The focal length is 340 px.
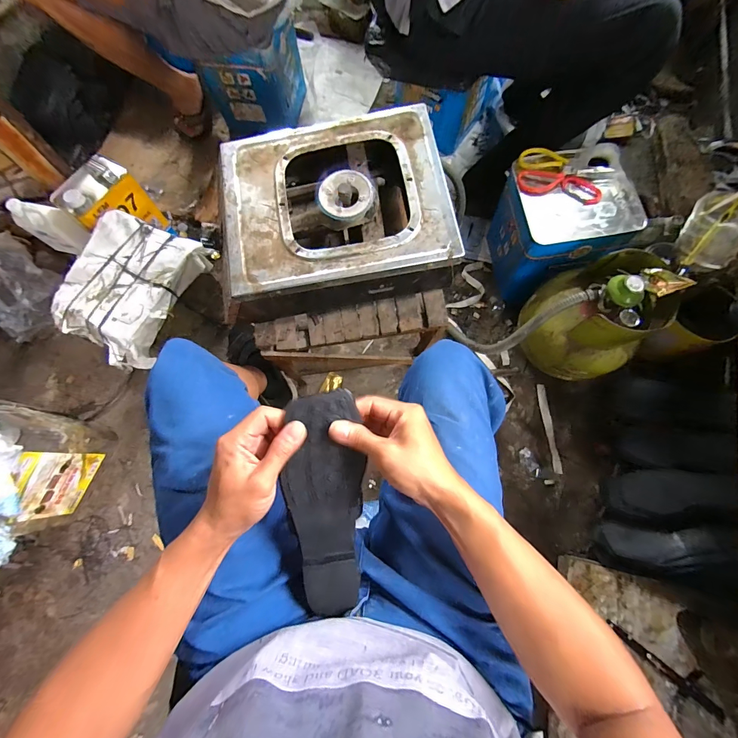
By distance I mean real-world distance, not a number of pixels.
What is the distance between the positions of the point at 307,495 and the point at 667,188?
4.202 ft

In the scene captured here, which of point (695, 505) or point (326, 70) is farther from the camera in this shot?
point (326, 70)

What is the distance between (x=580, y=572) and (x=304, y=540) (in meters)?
0.706

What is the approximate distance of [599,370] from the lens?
0.747 meters

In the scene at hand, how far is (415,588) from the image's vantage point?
0.366 meters

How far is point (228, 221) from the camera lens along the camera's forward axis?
50.8cm

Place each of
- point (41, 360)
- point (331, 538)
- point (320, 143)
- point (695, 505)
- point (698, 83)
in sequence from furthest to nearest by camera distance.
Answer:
point (698, 83), point (41, 360), point (695, 505), point (320, 143), point (331, 538)

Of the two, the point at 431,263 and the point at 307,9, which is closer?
the point at 431,263

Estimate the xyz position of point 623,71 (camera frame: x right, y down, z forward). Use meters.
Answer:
(0.533, -0.623, 0.707)

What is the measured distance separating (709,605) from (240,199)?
3.691ft

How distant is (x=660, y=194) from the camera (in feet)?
3.202

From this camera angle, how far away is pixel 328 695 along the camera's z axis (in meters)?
0.274

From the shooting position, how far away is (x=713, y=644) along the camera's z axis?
646 mm

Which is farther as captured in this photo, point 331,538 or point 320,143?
point 320,143

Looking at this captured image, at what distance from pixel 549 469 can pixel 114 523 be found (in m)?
1.096

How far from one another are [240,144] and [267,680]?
688mm

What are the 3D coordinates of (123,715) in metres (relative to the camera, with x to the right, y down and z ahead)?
(-0.198, 0.280, 0.272)

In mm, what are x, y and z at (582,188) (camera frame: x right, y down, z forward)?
(475, -402, 750)

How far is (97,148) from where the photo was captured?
115.6cm

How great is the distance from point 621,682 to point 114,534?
1.015 m

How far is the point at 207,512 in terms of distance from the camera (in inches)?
12.09

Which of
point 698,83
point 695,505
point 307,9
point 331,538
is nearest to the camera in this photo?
point 331,538

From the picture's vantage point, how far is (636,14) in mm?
634
